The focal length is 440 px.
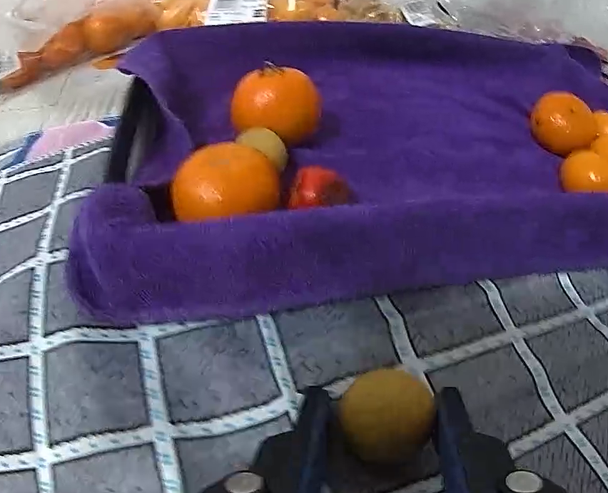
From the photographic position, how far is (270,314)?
0.146 metres

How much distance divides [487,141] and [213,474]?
22.1 centimetres

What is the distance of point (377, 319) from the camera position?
0.146 metres

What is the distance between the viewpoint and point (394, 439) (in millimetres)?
101

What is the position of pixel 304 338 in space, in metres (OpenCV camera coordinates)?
(0.000, 0.029, 0.140)

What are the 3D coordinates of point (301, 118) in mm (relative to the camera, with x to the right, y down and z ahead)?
(-2, -59, 199)

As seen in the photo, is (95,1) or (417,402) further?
(95,1)

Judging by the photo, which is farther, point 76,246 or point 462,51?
point 462,51

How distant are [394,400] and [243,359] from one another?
0.052m

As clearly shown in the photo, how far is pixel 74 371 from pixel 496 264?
6.06 inches

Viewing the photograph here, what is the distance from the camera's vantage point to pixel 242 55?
0.269 metres

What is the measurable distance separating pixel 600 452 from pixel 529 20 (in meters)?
0.385

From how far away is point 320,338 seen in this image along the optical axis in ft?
0.458

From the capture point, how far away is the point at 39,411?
0.114m

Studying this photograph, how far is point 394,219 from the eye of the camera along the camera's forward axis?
0.442ft

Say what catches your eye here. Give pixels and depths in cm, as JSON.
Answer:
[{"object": "checked cover", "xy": [532, 364], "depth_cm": 13.5}, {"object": "yellowish fruit", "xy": [386, 414], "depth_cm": 10.2}]

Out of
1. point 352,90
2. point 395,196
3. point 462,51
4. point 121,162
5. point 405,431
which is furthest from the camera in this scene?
point 462,51

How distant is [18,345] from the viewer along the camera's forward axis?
129 mm
